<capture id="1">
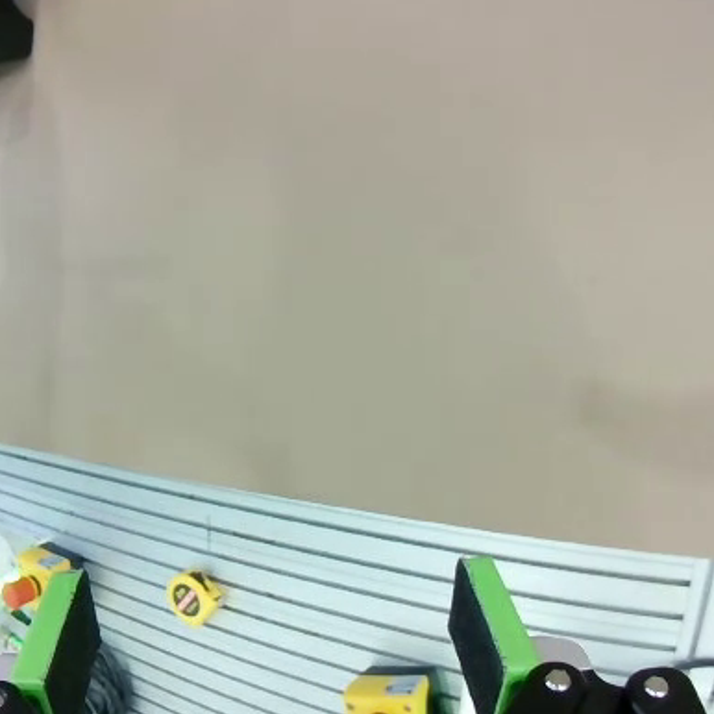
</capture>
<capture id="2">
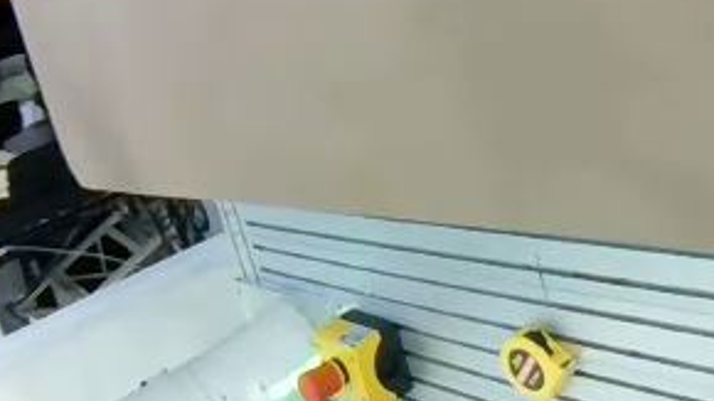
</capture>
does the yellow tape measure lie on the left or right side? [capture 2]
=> right
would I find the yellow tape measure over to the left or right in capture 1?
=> left
